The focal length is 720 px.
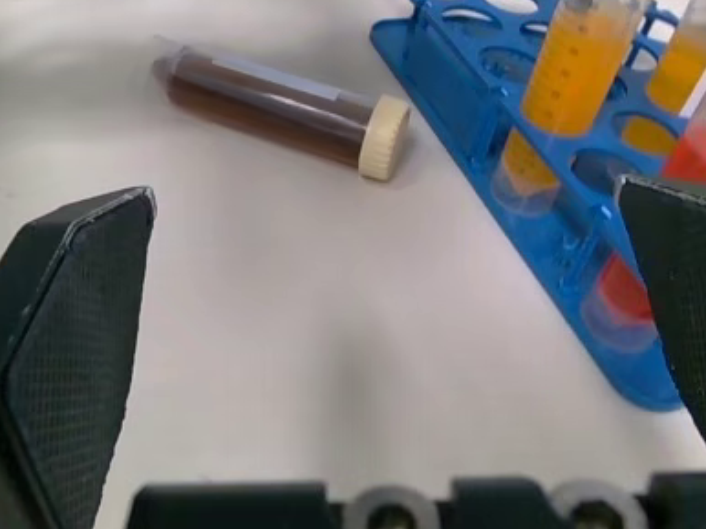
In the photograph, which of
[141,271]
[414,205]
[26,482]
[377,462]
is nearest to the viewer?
[26,482]

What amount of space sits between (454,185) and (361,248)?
0.185 feet

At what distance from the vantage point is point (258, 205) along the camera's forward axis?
0.274 metres

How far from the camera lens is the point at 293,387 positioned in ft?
0.731

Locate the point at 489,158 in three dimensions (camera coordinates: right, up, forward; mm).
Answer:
(56, 43, 297)

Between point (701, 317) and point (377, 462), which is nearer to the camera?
point (701, 317)

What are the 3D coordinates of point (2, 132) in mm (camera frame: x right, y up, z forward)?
(-138, 52, 277)

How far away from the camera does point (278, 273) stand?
0.253 m

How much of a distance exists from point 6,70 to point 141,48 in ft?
0.198

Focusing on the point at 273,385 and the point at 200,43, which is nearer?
the point at 273,385

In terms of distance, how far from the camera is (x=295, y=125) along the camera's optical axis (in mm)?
284

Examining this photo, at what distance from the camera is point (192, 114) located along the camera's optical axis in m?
0.301

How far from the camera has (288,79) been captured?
28.8 cm

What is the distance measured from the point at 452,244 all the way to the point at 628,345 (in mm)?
71

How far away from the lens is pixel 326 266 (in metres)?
0.259

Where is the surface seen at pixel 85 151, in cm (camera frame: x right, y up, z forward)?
(-10.4, 4.4, 27.7)

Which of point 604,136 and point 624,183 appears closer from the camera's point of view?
point 624,183

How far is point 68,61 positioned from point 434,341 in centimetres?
20.3

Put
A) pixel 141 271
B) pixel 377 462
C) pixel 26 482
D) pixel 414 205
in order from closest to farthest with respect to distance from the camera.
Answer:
pixel 26 482 → pixel 141 271 → pixel 377 462 → pixel 414 205

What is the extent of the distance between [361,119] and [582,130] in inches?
3.18

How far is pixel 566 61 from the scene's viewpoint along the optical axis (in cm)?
24.0

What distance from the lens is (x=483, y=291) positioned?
265 mm
